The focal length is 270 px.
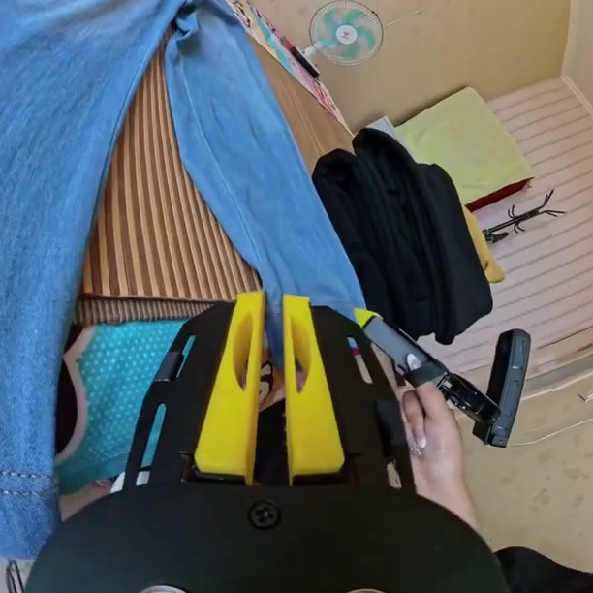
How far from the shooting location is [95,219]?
0.349ft

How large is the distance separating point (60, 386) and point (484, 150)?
7.622ft

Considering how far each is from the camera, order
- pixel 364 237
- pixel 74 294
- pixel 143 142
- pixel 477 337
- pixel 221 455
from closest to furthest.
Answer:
1. pixel 221 455
2. pixel 74 294
3. pixel 143 142
4. pixel 364 237
5. pixel 477 337

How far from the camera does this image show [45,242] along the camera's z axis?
82mm

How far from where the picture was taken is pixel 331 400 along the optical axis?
7.8cm

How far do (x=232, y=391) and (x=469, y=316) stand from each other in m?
0.41

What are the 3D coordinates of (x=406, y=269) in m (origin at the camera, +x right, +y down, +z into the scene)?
(0.156, -0.038, 0.372)

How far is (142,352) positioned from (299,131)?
476 mm

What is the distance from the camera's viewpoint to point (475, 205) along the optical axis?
171.5 cm

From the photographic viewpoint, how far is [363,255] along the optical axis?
1.265 ft

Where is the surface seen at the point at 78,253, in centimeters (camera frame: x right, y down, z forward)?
(-9.1, -1.9, 9.2)

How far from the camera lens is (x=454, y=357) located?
2158 mm

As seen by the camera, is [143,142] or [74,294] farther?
[143,142]

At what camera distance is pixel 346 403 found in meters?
0.08

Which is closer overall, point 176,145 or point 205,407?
point 205,407

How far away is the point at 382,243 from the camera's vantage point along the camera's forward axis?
0.37 metres

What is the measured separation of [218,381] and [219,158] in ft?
0.65

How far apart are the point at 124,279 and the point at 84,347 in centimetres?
4.0

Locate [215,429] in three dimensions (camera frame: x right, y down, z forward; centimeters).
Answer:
(-2.1, 3.6, 6.7)

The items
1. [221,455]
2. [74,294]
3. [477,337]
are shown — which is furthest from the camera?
[477,337]

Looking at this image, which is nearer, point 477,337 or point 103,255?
point 103,255

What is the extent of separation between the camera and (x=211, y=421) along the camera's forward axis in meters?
0.07
